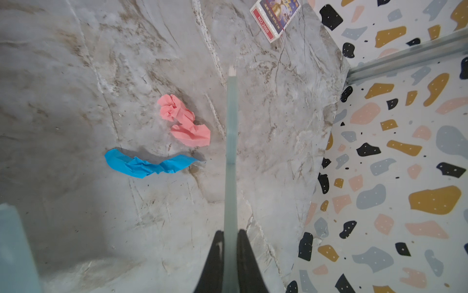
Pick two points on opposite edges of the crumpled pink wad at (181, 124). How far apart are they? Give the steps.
Real size ≈ 3.7 cm
Opposite edges: (172, 133), (193, 113)
Size in the image = √((193 - 172)² + (133 - 113)²) = 29 px
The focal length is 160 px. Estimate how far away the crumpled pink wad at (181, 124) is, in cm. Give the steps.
Distance from the camera = focal length · real size / size in the image = 160 · 3.7 / 29 = 20.4 cm
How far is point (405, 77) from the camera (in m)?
0.370
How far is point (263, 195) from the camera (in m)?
0.286
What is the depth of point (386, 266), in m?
0.282
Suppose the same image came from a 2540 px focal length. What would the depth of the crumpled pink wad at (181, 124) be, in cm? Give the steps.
Distance from the camera = focal length · real size / size in the image = 2540 · 3.7 / 29 = 324.1 cm
